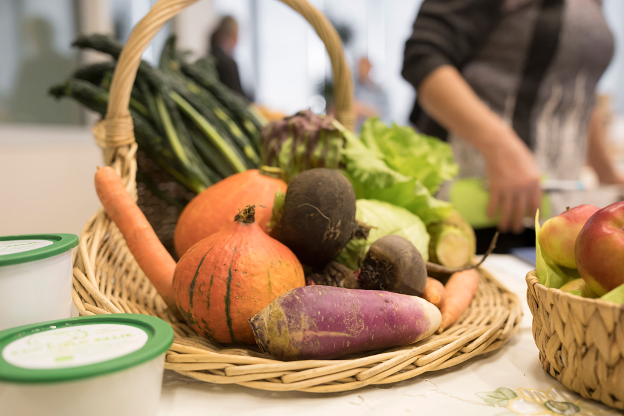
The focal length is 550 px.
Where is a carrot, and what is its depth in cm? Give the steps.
Position in the image: (136, 233)
Edge pixels: (98, 167), (178, 314)
Apparent size = sqrt((178 - 98)**2 + (314 - 167)**2) = 167 px
Physical size ~ 19.1 cm
Distance = focal length * physical size / apparent size = 550 * 19.1 / 167 = 62.9 cm
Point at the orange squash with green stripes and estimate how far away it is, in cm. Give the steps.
Position in the image: (233, 279)
Edge pixels: (188, 323), (274, 239)
Apparent size = sqrt((274 - 188)**2 + (323 - 239)**2) = 120 px
Physical size ~ 11.6 cm
Distance = focal length * physical size / apparent size = 550 * 11.6 / 120 = 53.2 cm
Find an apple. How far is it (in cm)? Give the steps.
Position in the image: (564, 234)
Edge pixels: (550, 259), (584, 204)
Apparent size = sqrt((584 - 550)**2 + (259 - 204)**2) = 65 px
Physical size ~ 6.0 cm
Distance = focal length * physical size / apparent size = 550 * 6.0 / 65 = 50.8 cm
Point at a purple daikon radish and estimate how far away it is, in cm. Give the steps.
Position in the image: (341, 323)
Edge pixels: (253, 328), (440, 315)
Apparent size = sqrt((440 - 253)**2 + (328 - 315)**2) = 187 px
Physical size ~ 17.4 cm
Distance = focal length * physical size / apparent size = 550 * 17.4 / 187 = 51.2 cm
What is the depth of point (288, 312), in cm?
48.7
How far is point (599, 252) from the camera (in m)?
0.455
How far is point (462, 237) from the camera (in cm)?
75.5
